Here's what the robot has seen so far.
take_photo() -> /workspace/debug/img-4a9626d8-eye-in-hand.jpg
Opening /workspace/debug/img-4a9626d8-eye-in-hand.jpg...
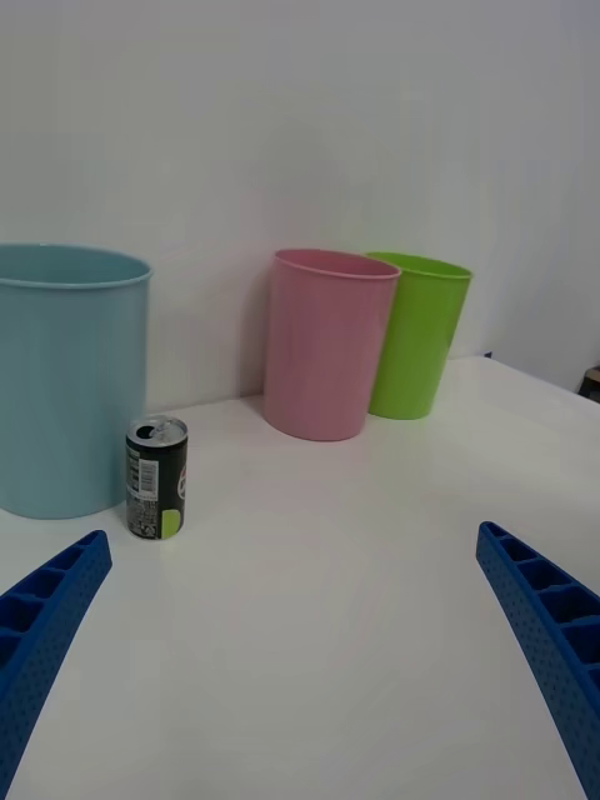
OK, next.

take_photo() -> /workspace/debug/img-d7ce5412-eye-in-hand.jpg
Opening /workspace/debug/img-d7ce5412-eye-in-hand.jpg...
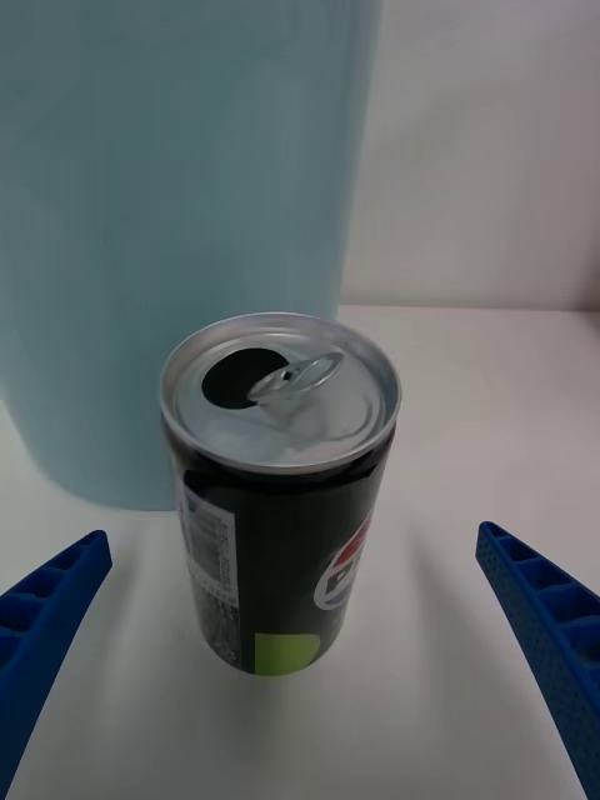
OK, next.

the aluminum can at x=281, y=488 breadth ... 1.9 inches
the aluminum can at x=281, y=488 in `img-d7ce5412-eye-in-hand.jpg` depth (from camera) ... 3.7 inches
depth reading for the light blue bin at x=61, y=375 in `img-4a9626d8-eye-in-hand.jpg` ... 15.5 inches
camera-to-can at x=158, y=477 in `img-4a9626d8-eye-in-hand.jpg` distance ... 16.4 inches
